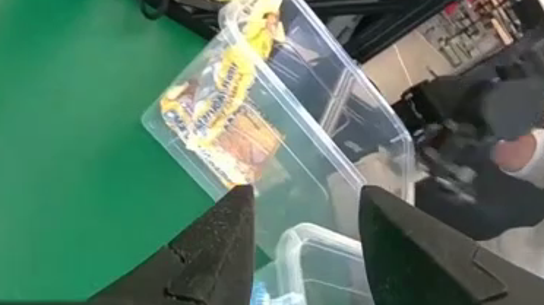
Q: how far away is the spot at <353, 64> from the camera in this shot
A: ~0.531 metres.
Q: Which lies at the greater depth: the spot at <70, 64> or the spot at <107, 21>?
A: The spot at <107, 21>.
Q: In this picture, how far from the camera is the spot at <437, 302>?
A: ~0.070 metres.
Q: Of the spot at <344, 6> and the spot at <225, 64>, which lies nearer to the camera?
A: The spot at <225, 64>.
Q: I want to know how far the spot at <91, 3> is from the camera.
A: ~0.471 metres.
